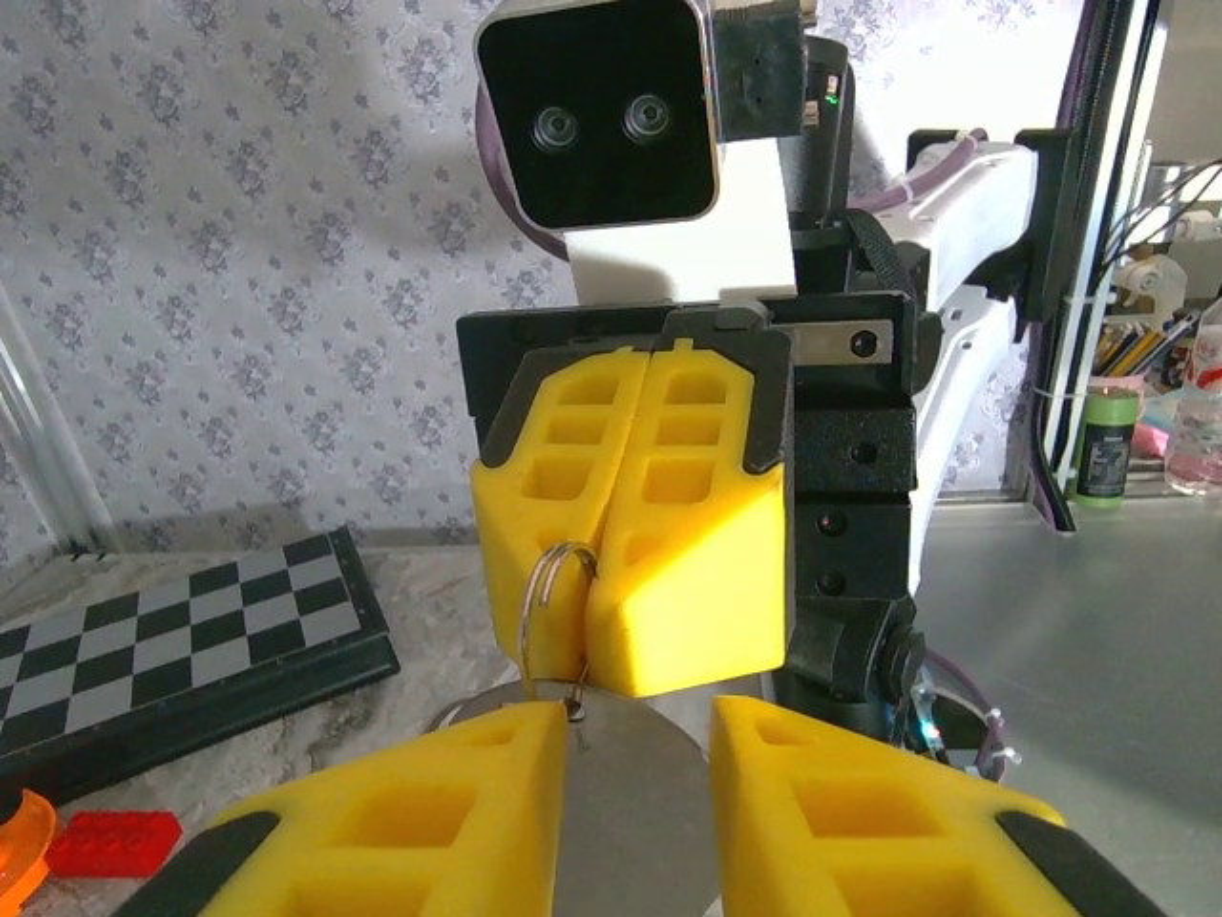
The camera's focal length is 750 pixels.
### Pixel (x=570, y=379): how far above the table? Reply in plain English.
Measured up from the table, pixel (x=570, y=379) is at 35.8 centimeters.

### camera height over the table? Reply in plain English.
The lens's height over the table is 40.9 centimeters.

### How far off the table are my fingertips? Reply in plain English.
To bring its tips level with the table, the hand must descend 33.5 centimeters.

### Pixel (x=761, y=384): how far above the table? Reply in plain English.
Pixel (x=761, y=384) is 35.9 centimeters above the table.

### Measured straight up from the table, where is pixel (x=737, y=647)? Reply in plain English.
Relative to the table, the height of pixel (x=737, y=647) is 33.2 centimeters.

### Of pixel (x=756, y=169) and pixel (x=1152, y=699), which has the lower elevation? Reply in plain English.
The one that's lower is pixel (x=1152, y=699).

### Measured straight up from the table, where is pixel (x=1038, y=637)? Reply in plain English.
Relative to the table, the height of pixel (x=1038, y=637) is 0.0 centimeters.

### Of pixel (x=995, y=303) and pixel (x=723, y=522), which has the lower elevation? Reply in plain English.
Of pixel (x=995, y=303) and pixel (x=723, y=522), pixel (x=995, y=303) is lower.

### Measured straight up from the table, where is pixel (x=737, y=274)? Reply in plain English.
Relative to the table, the height of pixel (x=737, y=274) is 36.4 centimeters.

